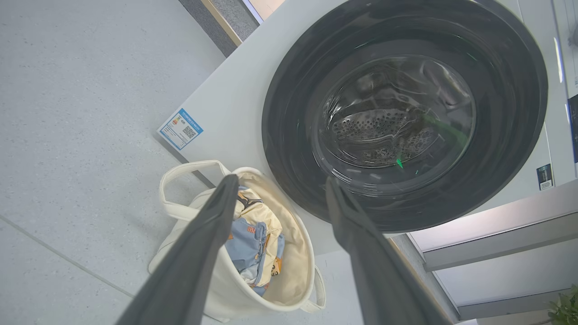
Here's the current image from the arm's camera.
**need width of the small blue label at (181, 130)**
Roughly 6.7 centimetres.

**what is distance of the small blue label at (181, 130) to the camera**
Roughly 54.7 centimetres.

